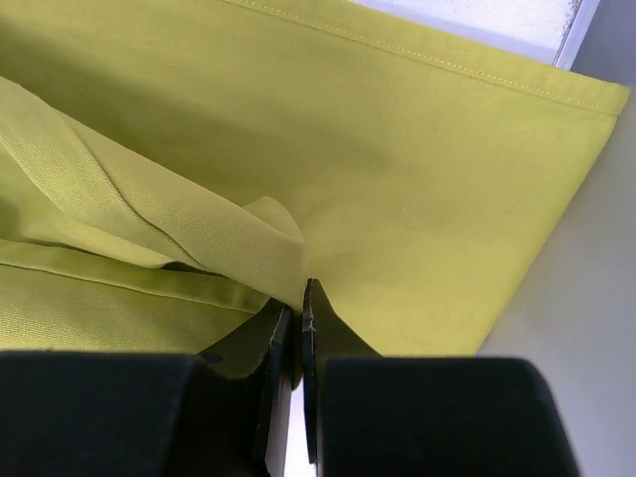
Based on this photo, what's the distance between point 442,197 and point 620,76?
(A) 16.4 cm (B) 27.5 cm (C) 9.8 cm
C
Where along the depth axis is point 552,118, counting from the camera?
(A) 4.4 cm (B) 18.0 cm (C) 2.2 cm (D) 8.9 cm
B
the depth at point 442,197?
(A) 9.0 cm (B) 19.4 cm
B
Give the depth of point 415,77 relative to the camera.
(A) 54.0 cm (B) 96.7 cm (C) 16.9 cm (D) 30.2 cm
C
Compute the norm of the vector from point 552,118 to point 94,259.
(A) 36.7 cm (B) 12.8 cm (C) 21.7 cm
C
From this vantage point, how far off is point 620,76?
(A) 18.1 cm (B) 11.3 cm
A
Could you estimate how far point 257,88 is from the camera?
(A) 25.0 cm (B) 16.6 cm
B
Can you tell how far point 79,270 is from the camera?
(A) 10.6 cm (B) 24.5 cm (C) 16.1 cm
C
